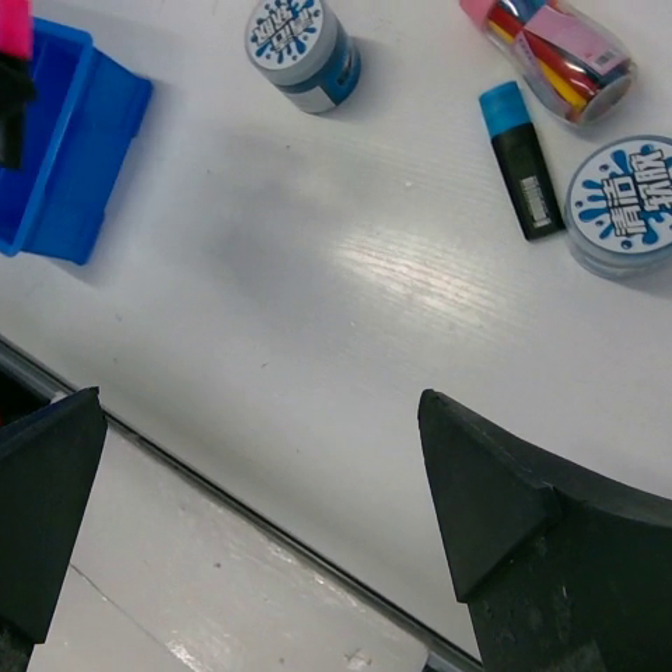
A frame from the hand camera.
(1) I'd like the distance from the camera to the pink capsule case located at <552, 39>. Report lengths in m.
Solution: ~0.323 meters.
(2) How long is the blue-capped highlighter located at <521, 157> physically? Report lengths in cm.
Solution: ~10.6 centimeters.
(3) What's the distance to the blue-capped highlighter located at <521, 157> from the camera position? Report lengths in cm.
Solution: ~35.3 centimeters.
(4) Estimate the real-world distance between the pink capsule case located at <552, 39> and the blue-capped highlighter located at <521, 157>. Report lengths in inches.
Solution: ~2.7 inches.
